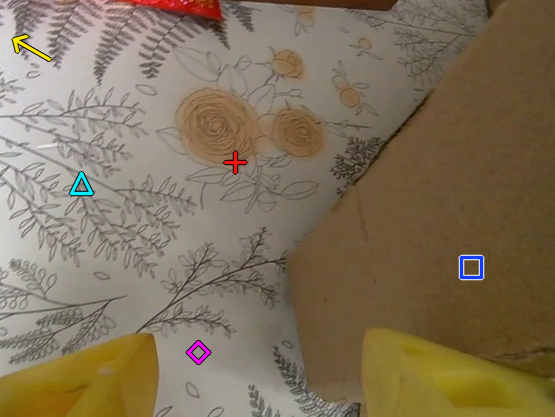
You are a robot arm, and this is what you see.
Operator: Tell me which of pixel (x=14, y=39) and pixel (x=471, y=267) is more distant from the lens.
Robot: pixel (x=14, y=39)
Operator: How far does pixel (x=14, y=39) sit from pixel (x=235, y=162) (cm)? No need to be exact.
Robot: 11
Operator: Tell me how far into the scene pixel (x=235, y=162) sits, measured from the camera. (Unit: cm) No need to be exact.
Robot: 20
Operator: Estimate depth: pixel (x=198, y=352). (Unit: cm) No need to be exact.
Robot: 17
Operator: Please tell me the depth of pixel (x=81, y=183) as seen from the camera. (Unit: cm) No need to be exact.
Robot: 17
